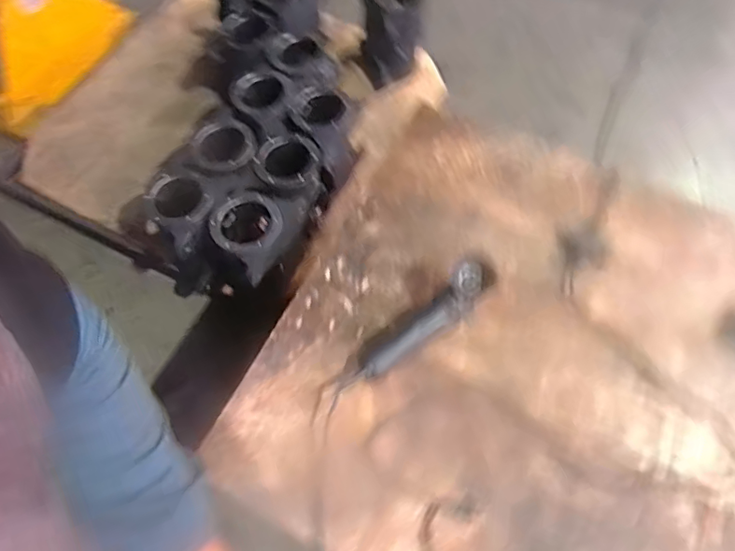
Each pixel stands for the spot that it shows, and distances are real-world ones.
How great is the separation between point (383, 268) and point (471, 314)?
19.4cm

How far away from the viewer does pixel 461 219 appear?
3.717ft

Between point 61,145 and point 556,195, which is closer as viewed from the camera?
point 556,195

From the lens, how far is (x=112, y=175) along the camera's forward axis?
166.5 cm

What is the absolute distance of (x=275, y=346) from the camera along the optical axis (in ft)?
3.369

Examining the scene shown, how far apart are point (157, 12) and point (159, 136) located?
1.848 ft

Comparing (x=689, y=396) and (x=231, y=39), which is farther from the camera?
(x=231, y=39)

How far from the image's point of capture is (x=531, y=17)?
2.145 meters

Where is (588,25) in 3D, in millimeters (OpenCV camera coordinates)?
(889, -1006, 2205)

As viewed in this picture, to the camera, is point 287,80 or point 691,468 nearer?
point 691,468

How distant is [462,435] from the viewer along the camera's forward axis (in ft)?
3.041

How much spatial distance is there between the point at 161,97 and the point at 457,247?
1203mm

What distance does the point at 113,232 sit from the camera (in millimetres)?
1562

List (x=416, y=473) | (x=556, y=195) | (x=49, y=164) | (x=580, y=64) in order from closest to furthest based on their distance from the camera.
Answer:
(x=416, y=473) < (x=556, y=195) < (x=49, y=164) < (x=580, y=64)

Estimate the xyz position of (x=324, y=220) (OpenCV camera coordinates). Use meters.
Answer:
(-0.125, -0.158, 1.555)

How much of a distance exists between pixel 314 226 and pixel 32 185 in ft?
2.990

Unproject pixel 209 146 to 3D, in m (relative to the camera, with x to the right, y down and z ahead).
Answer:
(-0.408, -0.334, 1.374)

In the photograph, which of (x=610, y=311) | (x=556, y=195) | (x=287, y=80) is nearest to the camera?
(x=610, y=311)

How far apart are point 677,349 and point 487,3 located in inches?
63.81

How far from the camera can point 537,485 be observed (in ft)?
2.934

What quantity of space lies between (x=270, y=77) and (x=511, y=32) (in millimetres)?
1124

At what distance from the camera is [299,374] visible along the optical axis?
3.223 feet

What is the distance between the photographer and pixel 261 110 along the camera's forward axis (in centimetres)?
141.0
